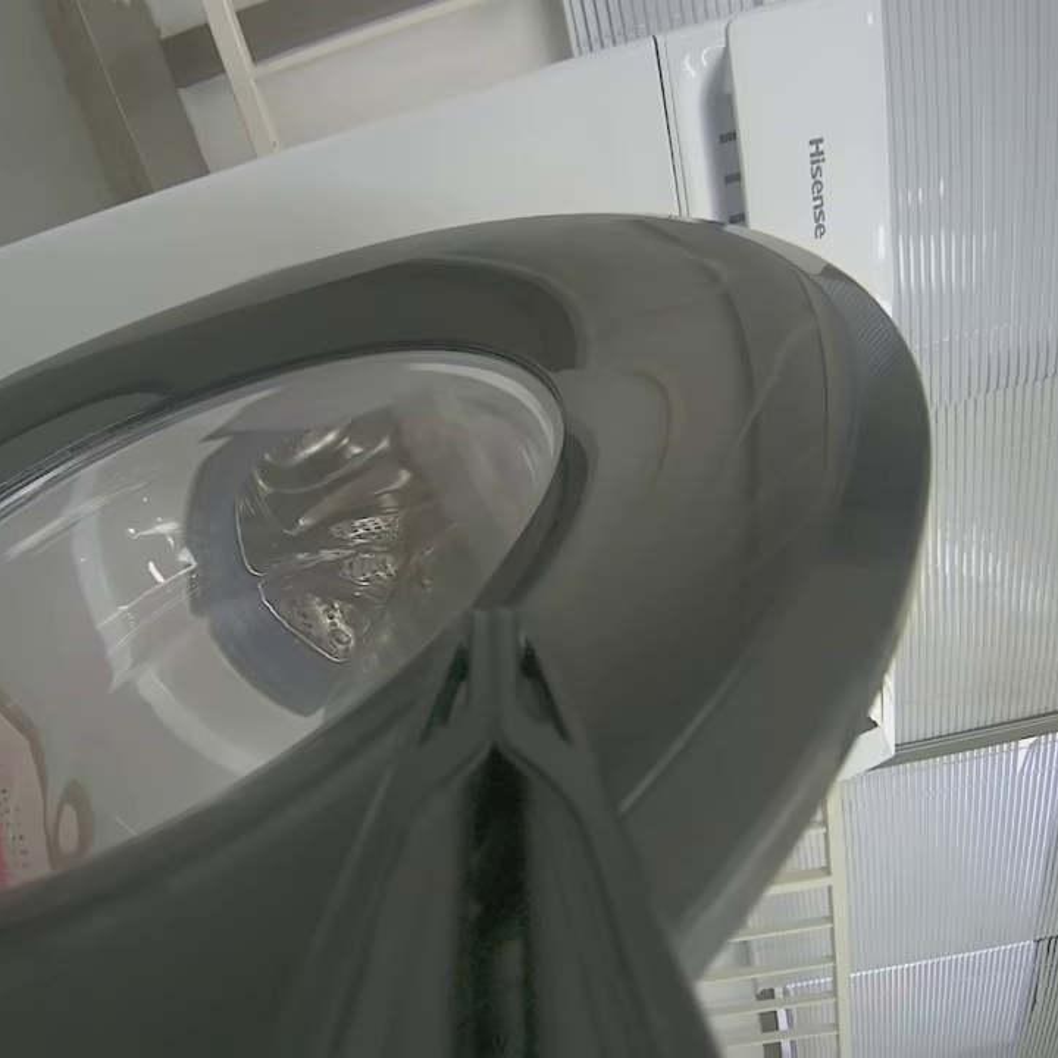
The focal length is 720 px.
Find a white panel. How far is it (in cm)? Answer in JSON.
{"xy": [833, 90], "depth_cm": 36.8}
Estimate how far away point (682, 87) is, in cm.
36.4
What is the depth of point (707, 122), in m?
0.37
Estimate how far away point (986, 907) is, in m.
1.93
